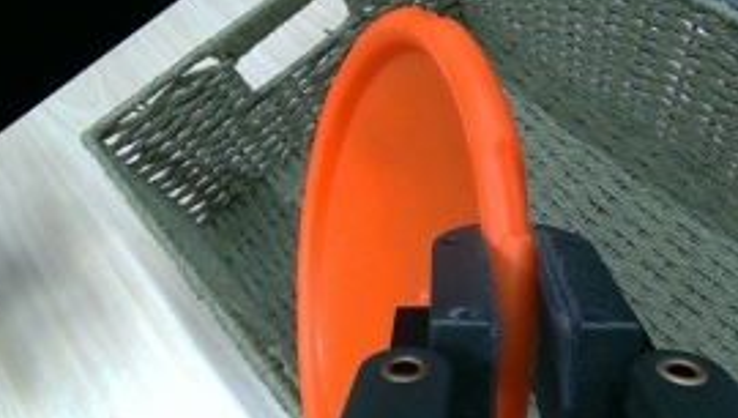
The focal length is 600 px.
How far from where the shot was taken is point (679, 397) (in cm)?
6.1

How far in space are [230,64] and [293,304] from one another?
147mm

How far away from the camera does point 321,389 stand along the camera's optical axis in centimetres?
23.9

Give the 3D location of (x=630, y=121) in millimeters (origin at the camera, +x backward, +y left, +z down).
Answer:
(-368, -169, -57)

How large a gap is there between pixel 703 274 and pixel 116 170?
0.319 m

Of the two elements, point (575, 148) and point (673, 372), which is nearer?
point (673, 372)

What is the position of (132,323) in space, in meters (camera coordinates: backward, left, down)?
(-0.416, 0.156, 0.077)

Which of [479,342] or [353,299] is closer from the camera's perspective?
[479,342]

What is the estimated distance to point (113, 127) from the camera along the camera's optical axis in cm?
33.9

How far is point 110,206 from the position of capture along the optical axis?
0.473 m

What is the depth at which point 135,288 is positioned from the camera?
0.429 m

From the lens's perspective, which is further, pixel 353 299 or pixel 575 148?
pixel 575 148

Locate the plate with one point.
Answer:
(403,200)

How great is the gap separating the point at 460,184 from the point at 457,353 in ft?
0.326

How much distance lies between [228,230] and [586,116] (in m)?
0.253

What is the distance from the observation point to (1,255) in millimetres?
481

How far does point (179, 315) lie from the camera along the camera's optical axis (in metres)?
0.408

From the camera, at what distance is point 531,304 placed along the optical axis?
0.091 m
